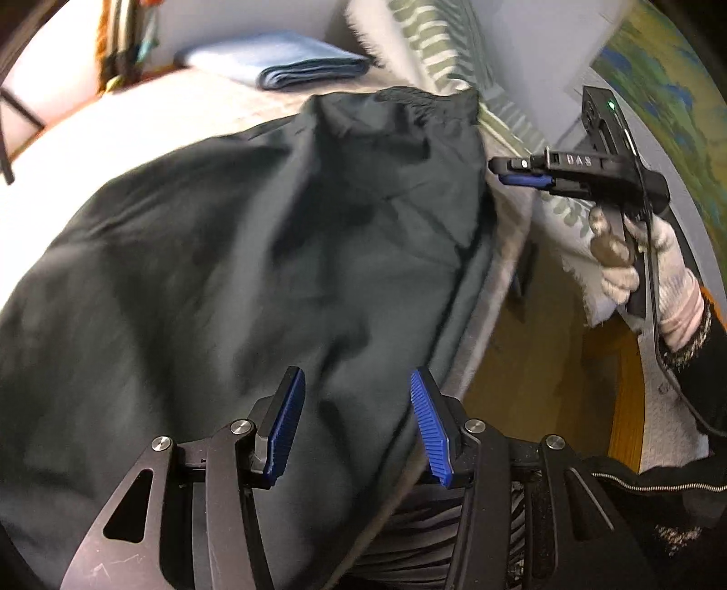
How far away from the viewer does the folded blue towel at <282, 63> sit? No need to be exact.
9 in.
how much farther is the surface at <276, 63> compared to the surface at <326, 479>
No need to be exact.
5 in.
Of the two, the surface at <393, 68> and the surface at <258, 130>, which is closest to the camera?
The surface at <258, 130>.
For the surface at <305, 399> and the surface at <406, 328>, whose distance to the camera is larger?
The surface at <406, 328>.
